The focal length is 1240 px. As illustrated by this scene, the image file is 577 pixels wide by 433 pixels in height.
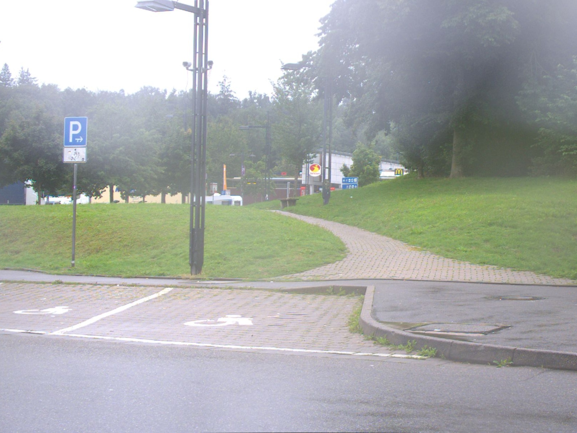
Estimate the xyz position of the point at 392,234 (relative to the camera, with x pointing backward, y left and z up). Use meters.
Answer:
(-32.03, -2.69, -0.47)

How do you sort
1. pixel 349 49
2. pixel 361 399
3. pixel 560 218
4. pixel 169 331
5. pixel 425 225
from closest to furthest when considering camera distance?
pixel 361 399 < pixel 169 331 < pixel 560 218 < pixel 425 225 < pixel 349 49

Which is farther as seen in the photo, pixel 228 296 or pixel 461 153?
pixel 461 153

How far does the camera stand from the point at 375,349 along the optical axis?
12881mm

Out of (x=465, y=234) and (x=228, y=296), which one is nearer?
(x=228, y=296)

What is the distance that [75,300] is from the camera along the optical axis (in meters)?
19.2

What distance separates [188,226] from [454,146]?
23.8 m

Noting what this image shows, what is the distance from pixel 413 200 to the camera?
39849 millimetres

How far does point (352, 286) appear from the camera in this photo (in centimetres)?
1898

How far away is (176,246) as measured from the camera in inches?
1064

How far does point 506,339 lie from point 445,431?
164 inches

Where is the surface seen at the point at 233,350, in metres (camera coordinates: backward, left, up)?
(-12.99, 0.57, -1.40)

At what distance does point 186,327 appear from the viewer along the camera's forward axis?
1547 cm

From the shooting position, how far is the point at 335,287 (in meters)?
19.2

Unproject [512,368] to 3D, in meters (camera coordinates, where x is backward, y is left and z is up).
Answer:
(-11.20, -2.04, -1.38)

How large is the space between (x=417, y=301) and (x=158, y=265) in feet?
32.8

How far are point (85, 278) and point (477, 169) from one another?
1190 inches

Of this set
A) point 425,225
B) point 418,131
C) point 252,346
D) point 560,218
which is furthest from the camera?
point 418,131

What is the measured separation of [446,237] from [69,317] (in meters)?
13.2

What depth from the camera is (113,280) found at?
22214 mm

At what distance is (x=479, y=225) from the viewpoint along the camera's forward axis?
2915 centimetres

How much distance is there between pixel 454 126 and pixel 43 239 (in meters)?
23.7

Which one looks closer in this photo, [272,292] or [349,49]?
[272,292]
